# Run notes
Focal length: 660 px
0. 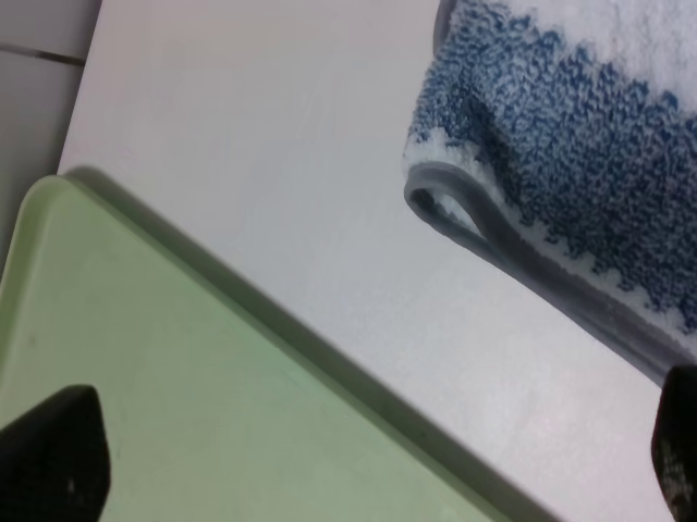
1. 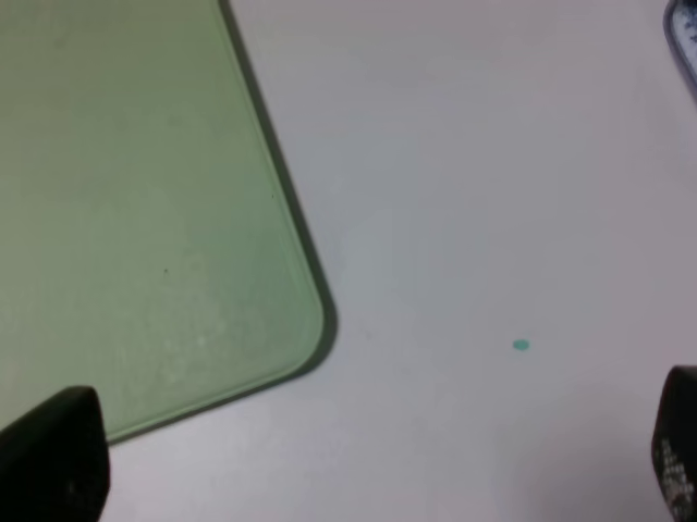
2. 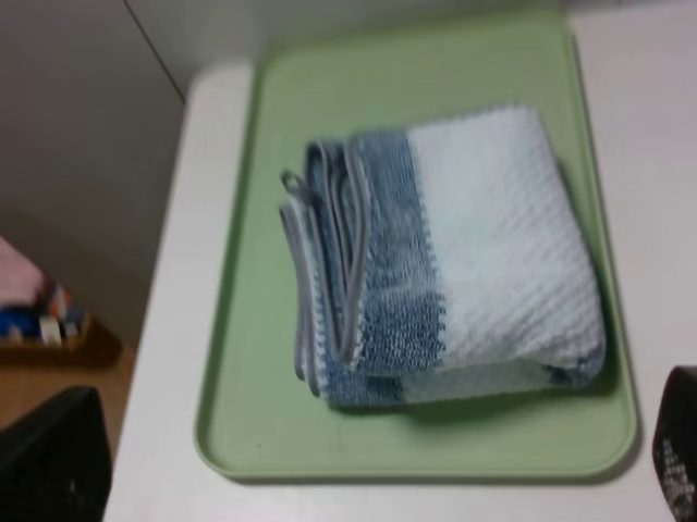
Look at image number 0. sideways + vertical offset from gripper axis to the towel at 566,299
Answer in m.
right: 0.052 m / up: 0.001 m
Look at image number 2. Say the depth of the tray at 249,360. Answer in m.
~0.424 m
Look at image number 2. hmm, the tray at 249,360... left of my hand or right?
left
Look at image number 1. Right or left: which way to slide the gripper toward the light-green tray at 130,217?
left
